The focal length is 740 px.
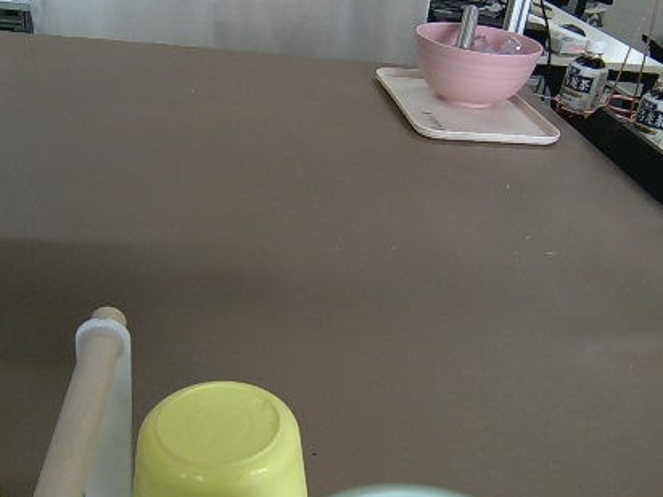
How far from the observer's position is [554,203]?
891 mm

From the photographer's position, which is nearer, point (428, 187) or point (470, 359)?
point (470, 359)

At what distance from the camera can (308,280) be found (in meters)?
0.666

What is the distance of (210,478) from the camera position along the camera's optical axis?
240 mm

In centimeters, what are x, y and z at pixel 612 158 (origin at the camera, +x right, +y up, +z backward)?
(39.1, 12.5, -105.0)

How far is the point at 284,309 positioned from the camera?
0.619 m

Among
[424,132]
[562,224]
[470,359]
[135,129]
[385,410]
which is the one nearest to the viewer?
[385,410]

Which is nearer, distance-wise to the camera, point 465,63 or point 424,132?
point 424,132

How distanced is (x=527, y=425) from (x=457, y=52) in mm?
715

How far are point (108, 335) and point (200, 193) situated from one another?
533 millimetres

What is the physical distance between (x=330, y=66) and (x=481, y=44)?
25.7cm

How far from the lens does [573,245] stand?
79.5 centimetres

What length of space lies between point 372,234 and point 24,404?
1.272ft

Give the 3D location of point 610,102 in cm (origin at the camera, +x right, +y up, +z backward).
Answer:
(47.5, 24.9, -128.6)

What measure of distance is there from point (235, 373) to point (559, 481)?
23.4 cm

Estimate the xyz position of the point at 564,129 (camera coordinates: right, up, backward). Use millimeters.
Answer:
(354, 181, -1148)

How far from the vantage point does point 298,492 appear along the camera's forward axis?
26.2cm

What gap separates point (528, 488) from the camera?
1.552ft

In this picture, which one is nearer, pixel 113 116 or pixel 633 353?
pixel 633 353

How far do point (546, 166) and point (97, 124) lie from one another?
58.3 cm

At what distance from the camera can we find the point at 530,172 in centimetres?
96.7

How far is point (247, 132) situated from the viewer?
3.191 feet

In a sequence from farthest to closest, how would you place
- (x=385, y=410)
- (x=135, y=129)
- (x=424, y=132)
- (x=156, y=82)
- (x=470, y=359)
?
(x=156, y=82)
(x=424, y=132)
(x=135, y=129)
(x=470, y=359)
(x=385, y=410)
